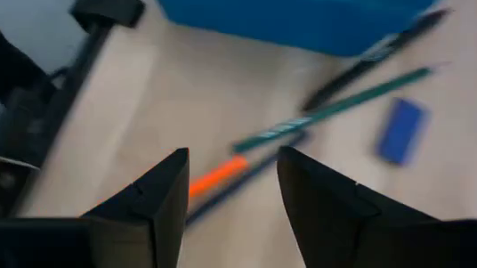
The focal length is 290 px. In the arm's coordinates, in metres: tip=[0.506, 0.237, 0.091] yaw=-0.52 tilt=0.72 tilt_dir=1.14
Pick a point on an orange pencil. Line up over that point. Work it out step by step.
Orange pencil: at (217, 176)
Spot straight below the gripper: (230, 184)
Offset right in the picture ≈ -0.009 m
Offset up in the picture ≈ 0.005 m
Picture right, in the arm's axes = (cos(yaw), sin(yaw)) = (cos(-0.52), sin(-0.52)) = (0.868, -0.497)
Picture up, in the arm's axes = (-sin(yaw), cos(yaw)) = (0.497, 0.868)
Move = offset right × picture right + offset up × picture up = -0.009 × (0.868, -0.497) + 0.005 × (0.497, 0.868) = (-0.005, 0.009) m
Goal = tip + move = (0.506, 0.237) + (-0.005, 0.009) = (0.501, 0.246) m
Distance to move = √((-0.005)² + 0.009²) = 0.010 m
Lined up already (within 0.02 m)? 0.010 < 0.02, so yes
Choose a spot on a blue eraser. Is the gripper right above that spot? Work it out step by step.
Blue eraser: at (400, 129)
Spot straight below the gripper: (230, 184)
Offset right in the picture ≈ 0.118 m
Offset up in the picture ≈ 0.036 m
Picture right, in the arm's axes = (cos(yaw), sin(yaw)) = (cos(-0.52), sin(-0.52)) = (0.868, -0.497)
Picture up, in the arm's axes = (-sin(yaw), cos(yaw)) = (0.497, 0.868)
Move = offset right × picture right + offset up × picture up = 0.118 × (0.868, -0.497) + 0.036 × (0.497, 0.868) = (0.120, -0.027) m
Goal = tip + move = (0.506, 0.237) + (0.120, -0.027) = (0.626, 0.210) m
Distance to move = √(0.120² + (-0.027)²) = 0.123 m
Lined up (within 0.02 m)? 0.123 ≥ 0.02, so no
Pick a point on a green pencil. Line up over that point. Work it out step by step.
Green pencil: at (337, 108)
Spot straight below the gripper: (230, 184)
Offset right in the picture ≈ 0.078 m
Offset up in the picture ≈ 0.054 m
Picture right, in the arm's axes = (cos(yaw), sin(yaw)) = (cos(-0.52), sin(-0.52)) = (0.868, -0.497)
Picture up, in the arm's axes = (-sin(yaw), cos(yaw)) = (0.497, 0.868)
Move = offset right × picture right + offset up × picture up = 0.078 × (0.868, -0.497) + 0.054 × (0.497, 0.868) = (0.095, 0.008) m
Goal = tip + move = (0.506, 0.237) + (0.095, 0.008) = (0.601, 0.245) m
Distance to move = √(0.095² + 0.008²) = 0.095 m
Lined up already (within 0.02 m)? 0.095 ≥ 0.02, so no
